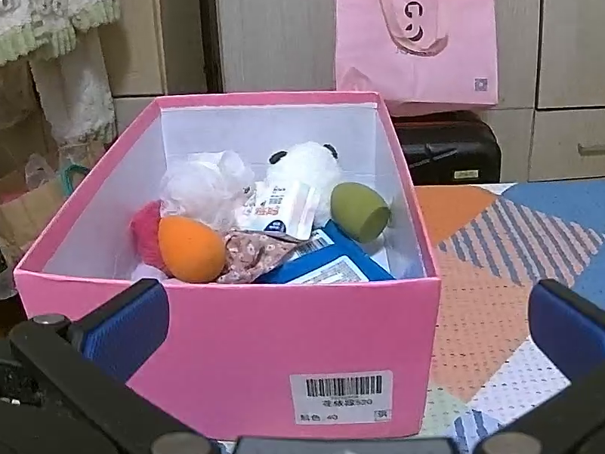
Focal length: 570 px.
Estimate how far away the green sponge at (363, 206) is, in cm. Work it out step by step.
Actual span ≈ 4.0 cm
Edge pixels: (342, 233), (376, 191)
Apparent span = √((376 − 342)² + (233 − 191)²) = 54 px
Depth = focal length × actual span ÷ apparent span = 570 × 4.0 ÷ 54 = 42.2 cm
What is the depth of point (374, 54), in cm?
106.8
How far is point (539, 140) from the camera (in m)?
1.288
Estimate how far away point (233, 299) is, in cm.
23.5
